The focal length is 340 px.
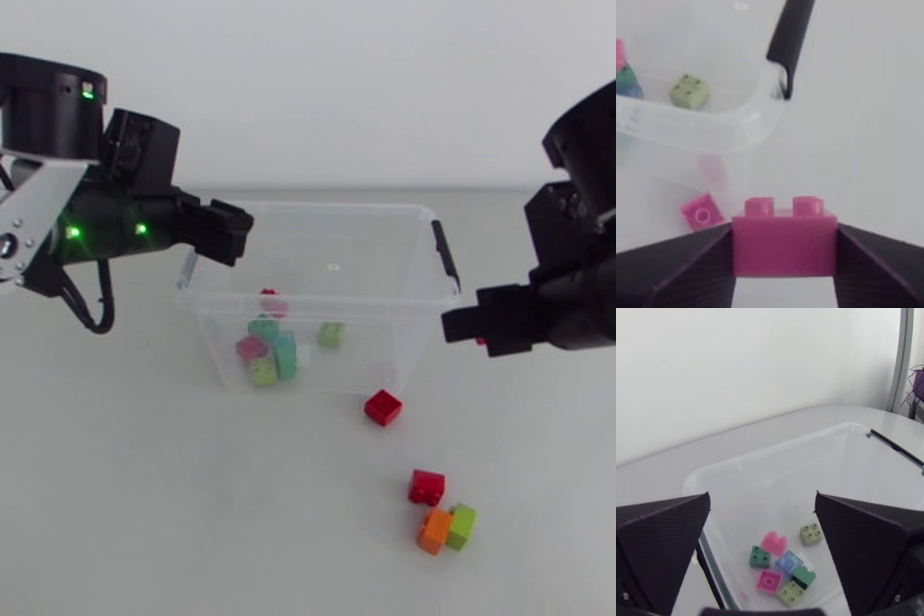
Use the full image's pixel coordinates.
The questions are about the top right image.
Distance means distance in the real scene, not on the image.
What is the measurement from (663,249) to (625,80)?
12.97 inches

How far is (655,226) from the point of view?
0.987 ft

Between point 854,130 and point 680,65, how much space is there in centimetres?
21.2

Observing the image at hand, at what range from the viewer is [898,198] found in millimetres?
313

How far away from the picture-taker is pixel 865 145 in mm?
340

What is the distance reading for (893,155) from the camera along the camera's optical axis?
334 millimetres

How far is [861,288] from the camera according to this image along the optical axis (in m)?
0.070

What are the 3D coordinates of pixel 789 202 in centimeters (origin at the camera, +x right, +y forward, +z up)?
(1.8, 31.3, -4.6)

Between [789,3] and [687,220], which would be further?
[687,220]

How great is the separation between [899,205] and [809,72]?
183 millimetres

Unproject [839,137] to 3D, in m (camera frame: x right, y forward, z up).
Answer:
(0.072, 0.344, 0.017)

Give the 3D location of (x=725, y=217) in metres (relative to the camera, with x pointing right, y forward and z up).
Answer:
(-0.041, 0.305, -0.059)

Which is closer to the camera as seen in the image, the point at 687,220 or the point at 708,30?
the point at 687,220

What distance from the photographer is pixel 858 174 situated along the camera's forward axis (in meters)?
0.324

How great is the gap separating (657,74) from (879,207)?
28.6cm

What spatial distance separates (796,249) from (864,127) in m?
0.273

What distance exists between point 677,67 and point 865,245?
1.155 ft

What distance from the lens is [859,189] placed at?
318 mm

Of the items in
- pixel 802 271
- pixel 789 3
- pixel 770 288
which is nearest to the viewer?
pixel 802 271

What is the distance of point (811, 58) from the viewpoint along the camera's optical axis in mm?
395

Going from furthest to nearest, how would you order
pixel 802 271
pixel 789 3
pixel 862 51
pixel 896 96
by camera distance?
pixel 862 51
pixel 896 96
pixel 789 3
pixel 802 271

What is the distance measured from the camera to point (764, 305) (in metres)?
0.269

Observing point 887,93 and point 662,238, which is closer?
point 662,238
